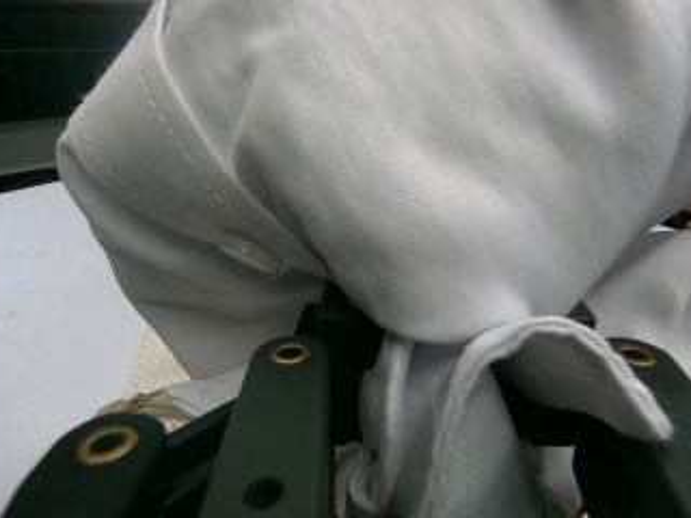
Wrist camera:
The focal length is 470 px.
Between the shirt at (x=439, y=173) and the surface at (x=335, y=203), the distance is 16 millimetres.
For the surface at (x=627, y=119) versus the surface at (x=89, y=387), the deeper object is the surface at (x=89, y=387).
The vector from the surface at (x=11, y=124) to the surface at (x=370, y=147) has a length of 1735 millimetres.
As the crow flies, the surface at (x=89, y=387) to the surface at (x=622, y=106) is 263 millimetres.
